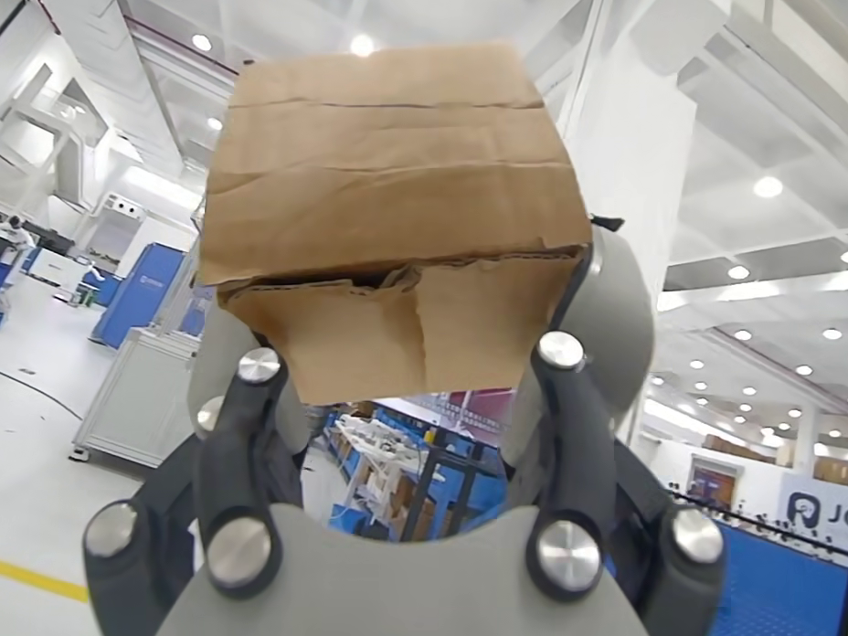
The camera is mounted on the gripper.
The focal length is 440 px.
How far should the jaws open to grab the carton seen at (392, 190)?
about 0.08 meters

